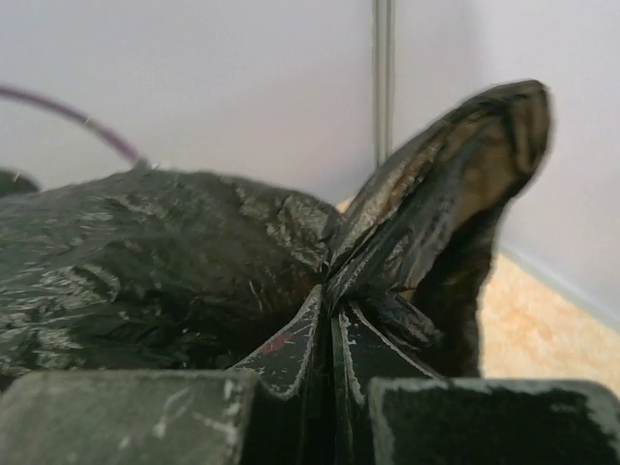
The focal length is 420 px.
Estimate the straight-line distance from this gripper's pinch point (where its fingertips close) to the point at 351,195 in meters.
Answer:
0.859

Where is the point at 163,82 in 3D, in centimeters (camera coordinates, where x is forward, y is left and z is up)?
(63.0, 21.3, 21.9)

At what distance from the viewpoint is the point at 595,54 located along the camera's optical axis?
50.3 cm

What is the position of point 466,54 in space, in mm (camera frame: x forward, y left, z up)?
(666, -256, 291)

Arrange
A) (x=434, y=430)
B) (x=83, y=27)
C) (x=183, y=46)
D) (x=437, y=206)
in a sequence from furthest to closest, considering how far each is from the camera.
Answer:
1. (x=183, y=46)
2. (x=83, y=27)
3. (x=437, y=206)
4. (x=434, y=430)

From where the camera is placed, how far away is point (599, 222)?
59.8cm

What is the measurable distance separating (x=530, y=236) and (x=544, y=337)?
0.617 ft

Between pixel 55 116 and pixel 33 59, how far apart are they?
0.241 ft

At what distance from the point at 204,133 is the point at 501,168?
0.635 metres

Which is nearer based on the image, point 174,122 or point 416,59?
point 174,122

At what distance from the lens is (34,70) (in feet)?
1.771

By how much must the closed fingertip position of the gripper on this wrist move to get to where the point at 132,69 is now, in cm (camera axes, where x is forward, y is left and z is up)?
(44.9, 25.2, 24.7)

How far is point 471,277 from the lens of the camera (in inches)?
5.85

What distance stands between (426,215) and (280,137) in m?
0.693

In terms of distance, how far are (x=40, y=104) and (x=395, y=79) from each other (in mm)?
602

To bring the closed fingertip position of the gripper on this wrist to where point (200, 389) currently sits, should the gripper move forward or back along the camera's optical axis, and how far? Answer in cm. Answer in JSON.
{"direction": "back", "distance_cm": 11.5}

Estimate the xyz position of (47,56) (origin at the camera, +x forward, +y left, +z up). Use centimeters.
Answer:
(53.9, 32.2, 21.7)

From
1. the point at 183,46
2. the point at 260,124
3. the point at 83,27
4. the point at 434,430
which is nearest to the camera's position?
the point at 434,430

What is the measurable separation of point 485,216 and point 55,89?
0.599 m

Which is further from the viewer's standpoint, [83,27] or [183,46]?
[183,46]

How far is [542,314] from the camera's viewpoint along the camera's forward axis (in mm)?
648

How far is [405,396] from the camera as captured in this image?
3.2 cm

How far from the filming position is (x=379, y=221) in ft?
0.412

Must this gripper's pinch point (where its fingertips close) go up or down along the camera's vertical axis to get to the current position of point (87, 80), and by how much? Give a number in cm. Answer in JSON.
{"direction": "up", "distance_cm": 22.3}

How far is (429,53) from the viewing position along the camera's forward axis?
28.77 inches

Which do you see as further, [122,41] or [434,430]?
[122,41]

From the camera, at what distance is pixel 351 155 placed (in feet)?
3.036
